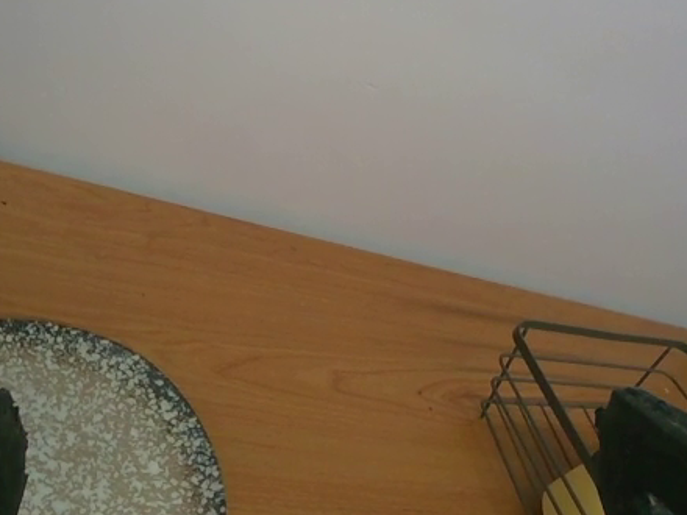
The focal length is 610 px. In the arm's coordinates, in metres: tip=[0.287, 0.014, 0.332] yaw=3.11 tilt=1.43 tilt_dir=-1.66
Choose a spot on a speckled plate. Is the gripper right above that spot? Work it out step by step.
Speckled plate: at (124, 498)
Going straight down, the gripper lands: below the image
Gap right in the image ≈ 0.003 m
Gap up in the image ≈ 0.161 m
Image right, in the arm's axes = (cos(yaw), sin(yaw)) = (cos(3.11), sin(3.11)) = (-1.000, 0.032)
Image up, in the arm's axes = (-sin(yaw), cos(yaw)) = (-0.032, -1.000)
Move = gap right * image right + gap up * image up = 0.003 * (-1.000, 0.032) + 0.161 * (-0.032, -1.000) = (-0.008, -0.161) m
Goal = tip + move = (0.287, 0.014) + (-0.008, -0.161) = (0.279, -0.147) m
Length of the move = sqrt((-0.008)^2 + (-0.161)^2) = 0.161 m
Lined up (within 0.02 m)? 0.161 >= 0.02, so no
